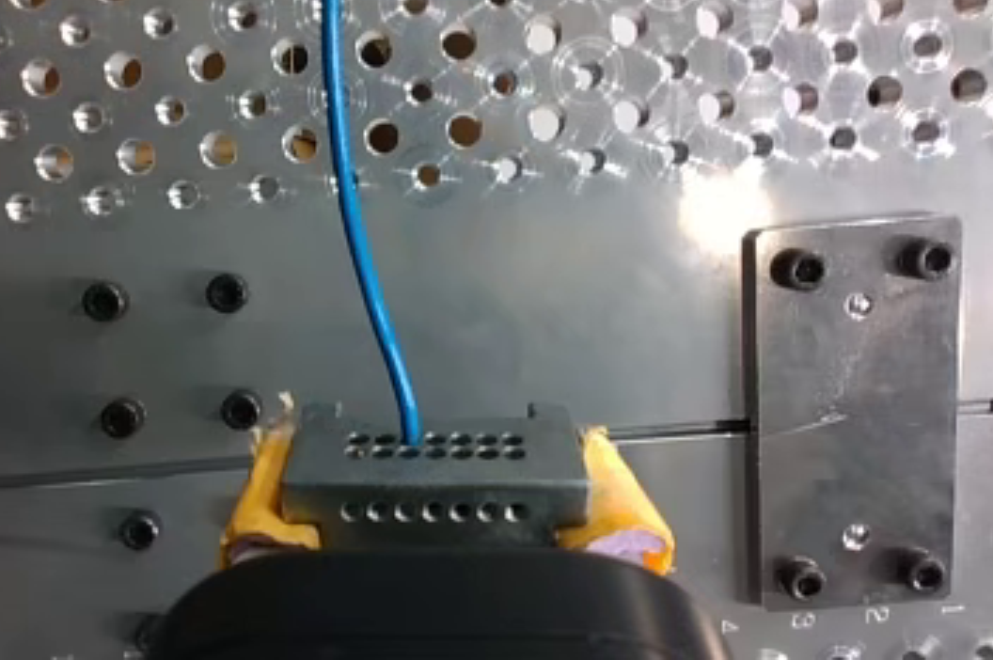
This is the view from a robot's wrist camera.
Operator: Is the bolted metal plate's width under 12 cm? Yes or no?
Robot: yes
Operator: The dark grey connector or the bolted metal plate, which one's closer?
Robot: Pretty sure it's the dark grey connector.
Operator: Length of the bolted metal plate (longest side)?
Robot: close to 10.0 cm
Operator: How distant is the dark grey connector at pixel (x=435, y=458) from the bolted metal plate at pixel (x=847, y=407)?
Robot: That's roughly 14.3 cm.
